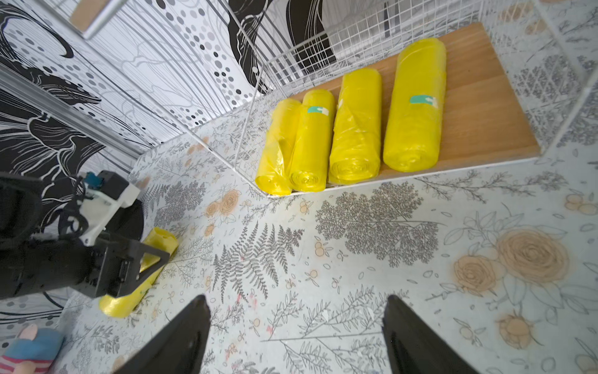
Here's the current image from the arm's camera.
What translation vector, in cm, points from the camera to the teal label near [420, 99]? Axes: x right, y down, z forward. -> (12.1, -8.0, 20.3)
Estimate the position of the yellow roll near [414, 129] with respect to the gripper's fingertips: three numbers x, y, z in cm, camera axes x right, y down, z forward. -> (11.0, -10.1, 10.1)
